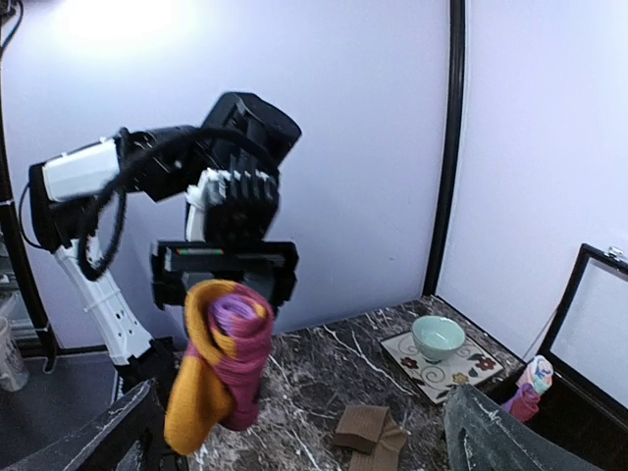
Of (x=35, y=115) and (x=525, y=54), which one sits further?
(x=525, y=54)

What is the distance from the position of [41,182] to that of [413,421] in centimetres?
68.3

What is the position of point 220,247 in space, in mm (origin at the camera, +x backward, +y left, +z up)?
(-214, 55, -8)

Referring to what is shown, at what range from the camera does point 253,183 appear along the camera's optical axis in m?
0.15

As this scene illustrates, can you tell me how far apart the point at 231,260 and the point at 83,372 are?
0.60 metres

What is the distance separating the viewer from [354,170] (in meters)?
0.73

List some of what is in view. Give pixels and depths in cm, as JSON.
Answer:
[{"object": "patterned plate", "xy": [461, 371], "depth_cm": 60.2}, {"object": "pale green bowl", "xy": [439, 339], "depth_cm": 66.3}]

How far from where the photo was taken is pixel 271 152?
0.795ft

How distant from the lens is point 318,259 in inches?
30.52

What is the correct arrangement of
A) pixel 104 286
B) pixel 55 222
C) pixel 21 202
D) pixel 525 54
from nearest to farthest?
pixel 55 222 → pixel 104 286 → pixel 21 202 → pixel 525 54

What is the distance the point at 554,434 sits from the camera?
387 mm

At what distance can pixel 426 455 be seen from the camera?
43.7cm

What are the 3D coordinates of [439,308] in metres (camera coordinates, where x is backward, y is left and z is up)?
(-0.841, -0.361, -0.194)

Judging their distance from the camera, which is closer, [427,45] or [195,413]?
[195,413]

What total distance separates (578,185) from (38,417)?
1100 millimetres

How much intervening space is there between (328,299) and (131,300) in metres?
0.46

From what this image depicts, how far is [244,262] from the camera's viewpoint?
0.21 meters

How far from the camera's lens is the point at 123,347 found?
0.42 metres
